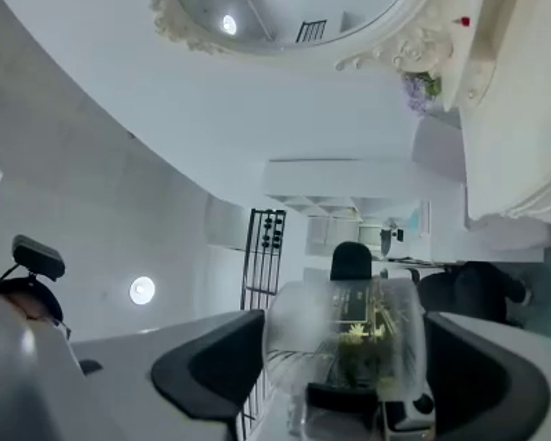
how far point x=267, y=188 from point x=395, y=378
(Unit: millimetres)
Approximately 1490 mm.

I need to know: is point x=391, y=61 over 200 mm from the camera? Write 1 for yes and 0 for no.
1

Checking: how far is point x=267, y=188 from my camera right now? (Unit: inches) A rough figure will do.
That's 60 in.

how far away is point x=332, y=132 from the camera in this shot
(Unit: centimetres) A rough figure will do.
About 96 cm from the camera.

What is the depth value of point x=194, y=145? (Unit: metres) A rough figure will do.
The depth is 1.48 m.

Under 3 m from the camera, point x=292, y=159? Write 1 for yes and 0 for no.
1

